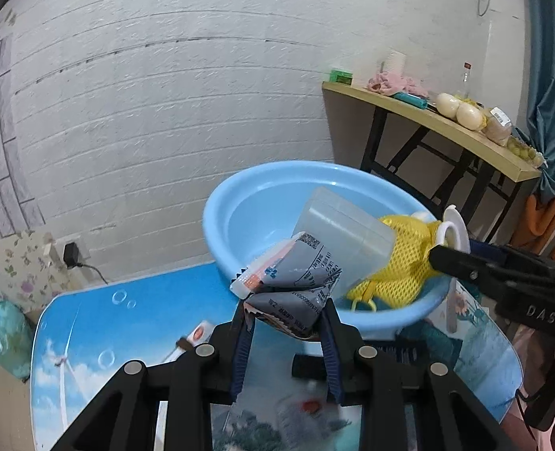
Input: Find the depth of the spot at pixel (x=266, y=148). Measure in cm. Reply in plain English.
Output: 71 cm or so.
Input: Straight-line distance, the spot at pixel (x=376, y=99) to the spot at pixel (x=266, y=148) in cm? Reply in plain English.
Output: Looks like 35 cm.
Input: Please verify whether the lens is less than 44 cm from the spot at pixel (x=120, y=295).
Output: yes
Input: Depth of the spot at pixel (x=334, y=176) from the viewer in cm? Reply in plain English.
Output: That's 33 cm.
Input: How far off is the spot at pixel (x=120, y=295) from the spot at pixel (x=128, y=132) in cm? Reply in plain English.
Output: I get 45 cm.
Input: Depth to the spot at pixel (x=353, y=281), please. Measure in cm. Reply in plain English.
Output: 16 cm or so.
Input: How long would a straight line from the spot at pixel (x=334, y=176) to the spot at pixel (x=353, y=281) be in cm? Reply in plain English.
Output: ~21 cm
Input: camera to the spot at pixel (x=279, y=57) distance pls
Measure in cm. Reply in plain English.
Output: Close to 55 cm.
